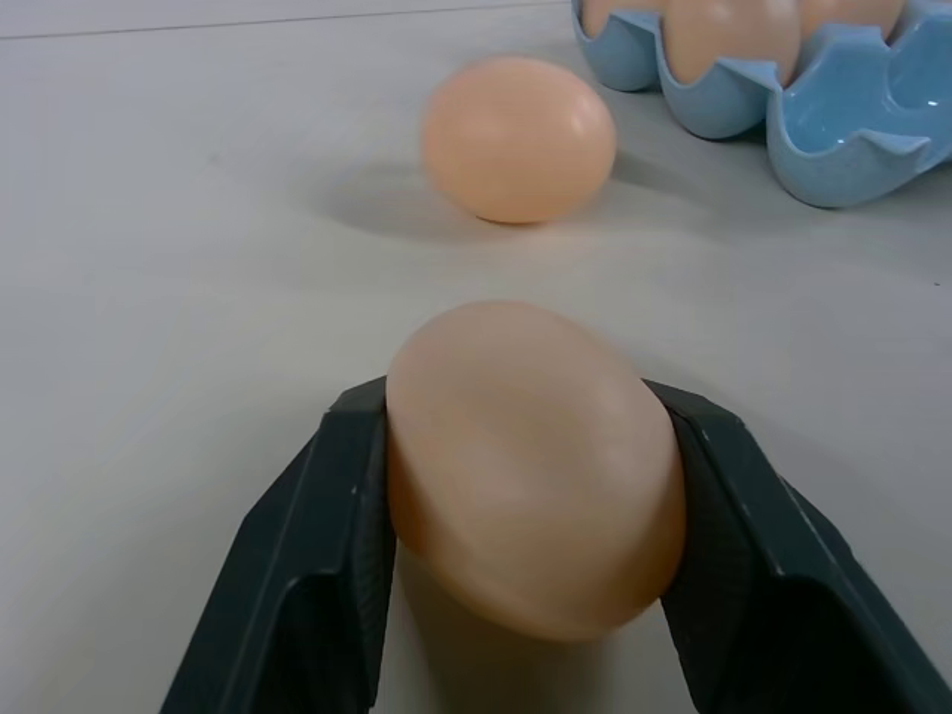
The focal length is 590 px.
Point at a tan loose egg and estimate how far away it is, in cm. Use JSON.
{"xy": [537, 461], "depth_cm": 7.1}
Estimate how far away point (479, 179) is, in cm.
14.0
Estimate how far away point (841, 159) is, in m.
0.153
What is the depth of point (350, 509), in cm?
6.3
